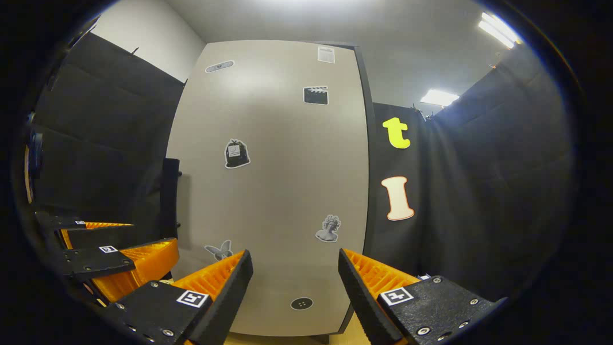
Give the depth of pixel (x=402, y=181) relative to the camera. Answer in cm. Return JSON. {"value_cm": 97.2}
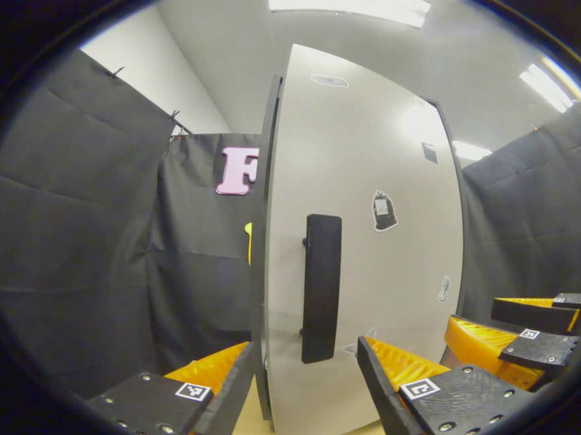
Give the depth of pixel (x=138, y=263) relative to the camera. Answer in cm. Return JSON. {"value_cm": 70.7}
